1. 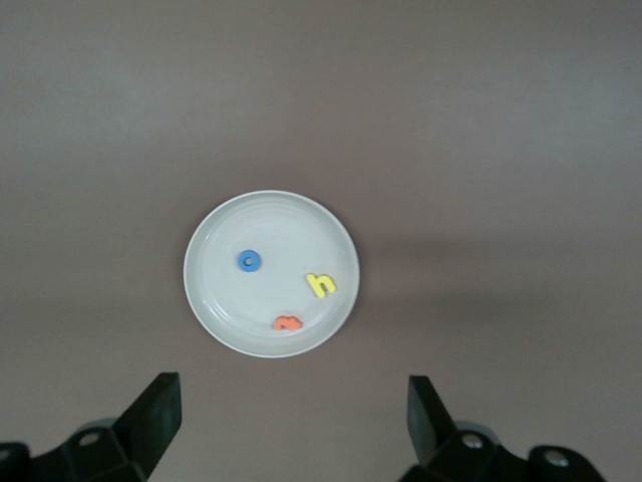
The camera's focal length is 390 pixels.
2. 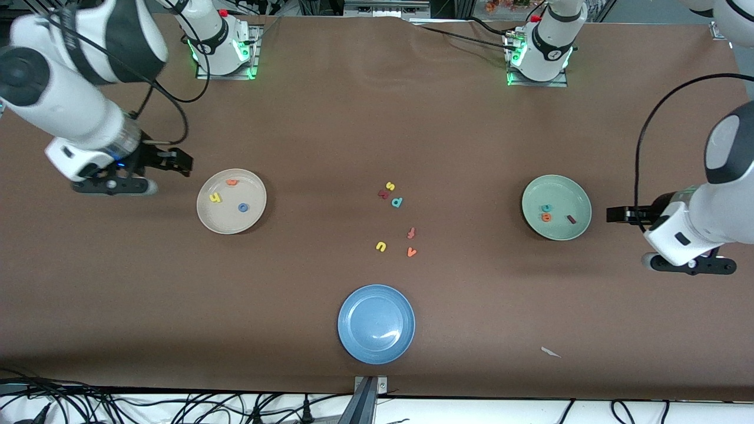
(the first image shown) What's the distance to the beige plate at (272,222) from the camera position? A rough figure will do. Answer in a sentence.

The beige plate at (272,222) appears at a camera distance of 45 cm.

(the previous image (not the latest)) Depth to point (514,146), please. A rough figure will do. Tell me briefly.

By my estimate, point (514,146) is 45 cm from the camera.

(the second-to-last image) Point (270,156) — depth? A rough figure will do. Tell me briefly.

The camera's distance to point (270,156) comes out to 44 cm.

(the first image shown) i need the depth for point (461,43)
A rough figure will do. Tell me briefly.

In camera coordinates, point (461,43) has a depth of 43 cm.

